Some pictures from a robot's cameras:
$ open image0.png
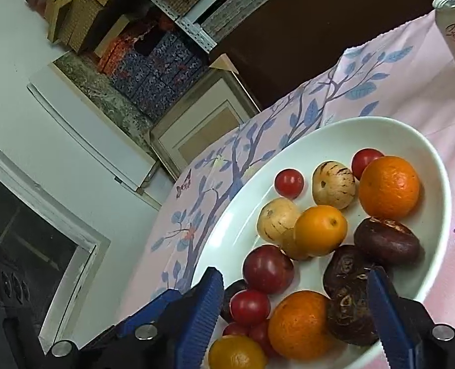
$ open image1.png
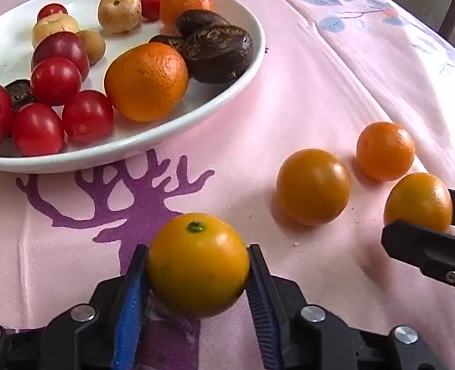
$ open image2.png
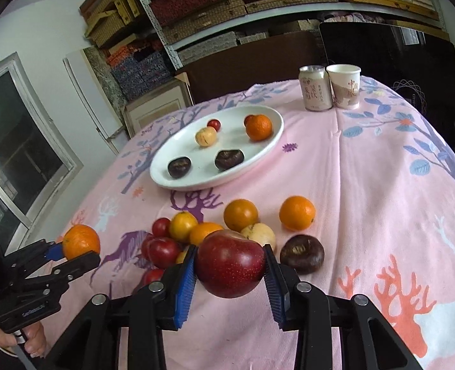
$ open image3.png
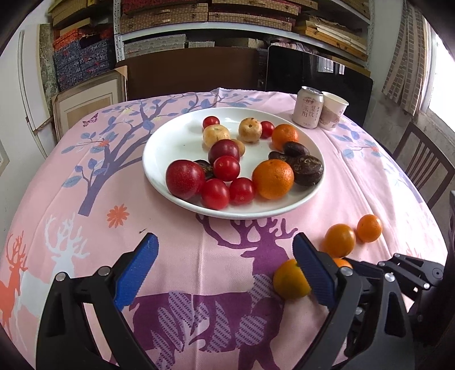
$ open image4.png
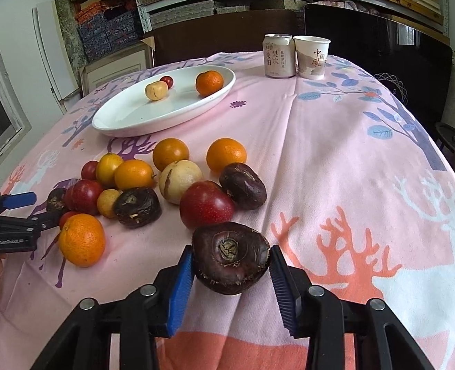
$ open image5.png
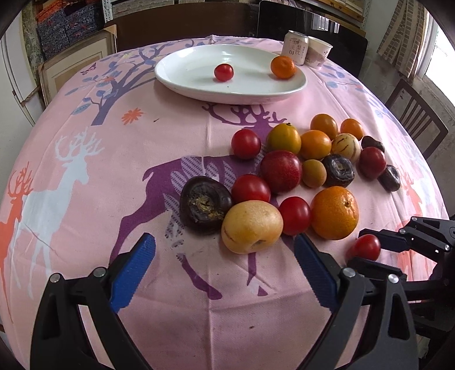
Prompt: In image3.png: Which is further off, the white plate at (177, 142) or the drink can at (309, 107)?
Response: The more distant is the drink can.

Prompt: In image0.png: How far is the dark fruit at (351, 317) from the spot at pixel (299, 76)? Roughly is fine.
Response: My estimate is 106 centimeters.

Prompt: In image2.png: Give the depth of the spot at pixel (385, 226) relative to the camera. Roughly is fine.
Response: Its depth is about 15 centimeters.

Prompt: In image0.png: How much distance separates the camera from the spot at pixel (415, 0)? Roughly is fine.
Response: The camera is 69 centimeters from the spot at pixel (415, 0).

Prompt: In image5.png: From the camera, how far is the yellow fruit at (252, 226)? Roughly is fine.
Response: Roughly 11 centimeters from the viewpoint.

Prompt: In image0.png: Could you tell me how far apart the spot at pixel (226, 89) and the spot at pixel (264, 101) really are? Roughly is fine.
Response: About 16 centimeters apart.

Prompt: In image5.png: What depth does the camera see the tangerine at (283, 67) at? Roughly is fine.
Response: The camera is 26 centimeters from the tangerine at (283, 67).

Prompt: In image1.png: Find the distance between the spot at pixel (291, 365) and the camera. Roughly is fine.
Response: Its depth is about 7 centimeters.

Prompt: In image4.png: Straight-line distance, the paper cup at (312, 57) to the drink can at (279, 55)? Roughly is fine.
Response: Close to 6 centimeters.

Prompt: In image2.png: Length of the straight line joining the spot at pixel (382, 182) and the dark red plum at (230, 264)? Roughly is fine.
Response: About 21 centimeters, straight-line.

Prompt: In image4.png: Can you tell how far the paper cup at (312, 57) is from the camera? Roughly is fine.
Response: Around 32 centimeters.

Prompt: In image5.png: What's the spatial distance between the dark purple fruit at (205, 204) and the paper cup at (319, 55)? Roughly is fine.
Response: About 48 centimeters apart.

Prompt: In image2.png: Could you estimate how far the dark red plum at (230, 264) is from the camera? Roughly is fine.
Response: Maybe 9 centimeters.

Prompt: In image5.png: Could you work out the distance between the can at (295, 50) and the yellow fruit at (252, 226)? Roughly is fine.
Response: Close to 45 centimeters.

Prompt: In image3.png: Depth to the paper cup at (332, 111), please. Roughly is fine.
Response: That's 32 centimeters.

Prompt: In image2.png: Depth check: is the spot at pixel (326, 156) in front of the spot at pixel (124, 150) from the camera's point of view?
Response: yes

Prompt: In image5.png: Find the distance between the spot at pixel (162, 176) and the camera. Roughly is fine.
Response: I'd estimate 16 centimeters.

